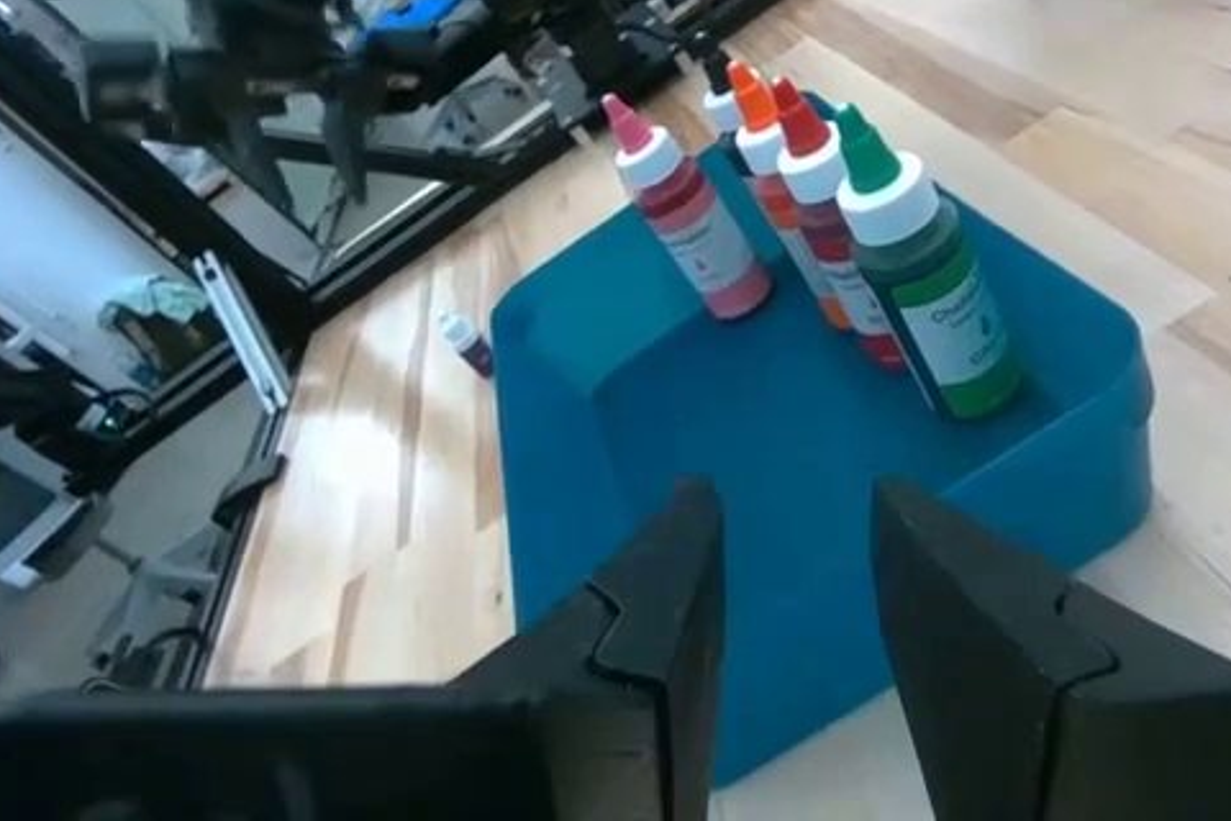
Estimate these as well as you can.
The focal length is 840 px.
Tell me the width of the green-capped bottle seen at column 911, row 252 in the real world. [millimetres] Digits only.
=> 30
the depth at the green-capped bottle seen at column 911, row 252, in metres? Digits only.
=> 0.243
